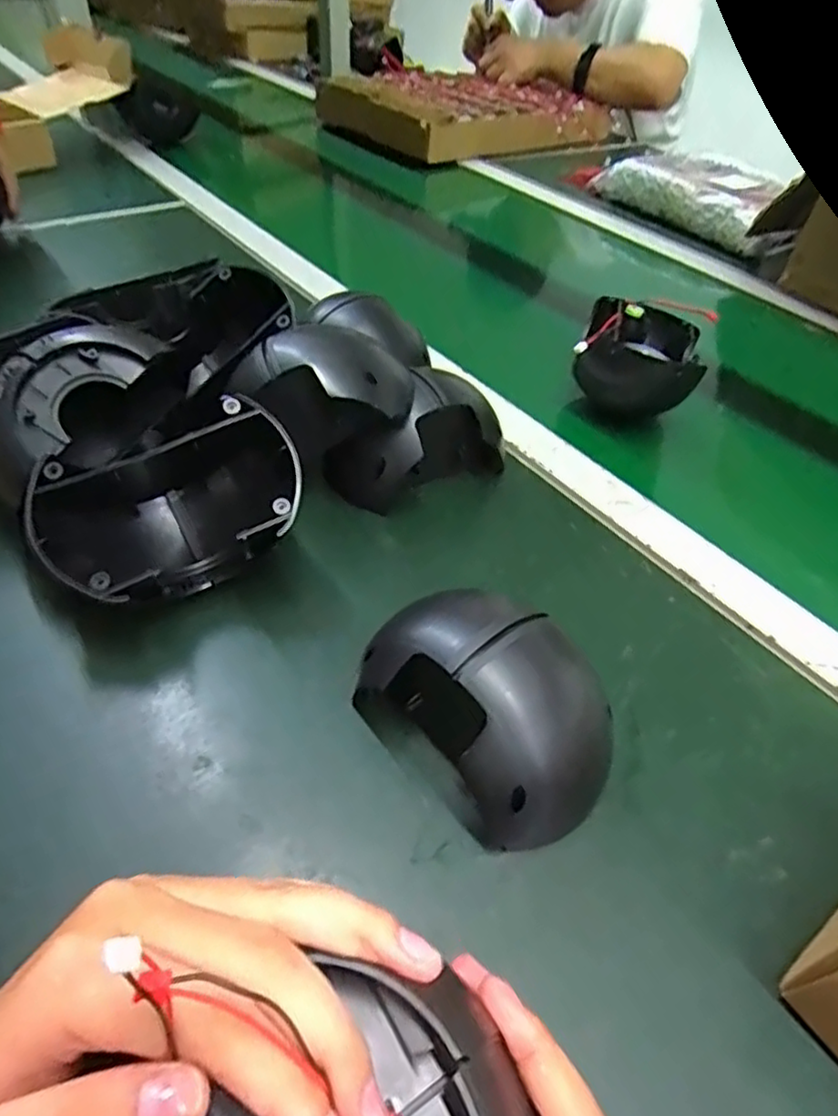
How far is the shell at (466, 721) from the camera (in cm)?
30.8
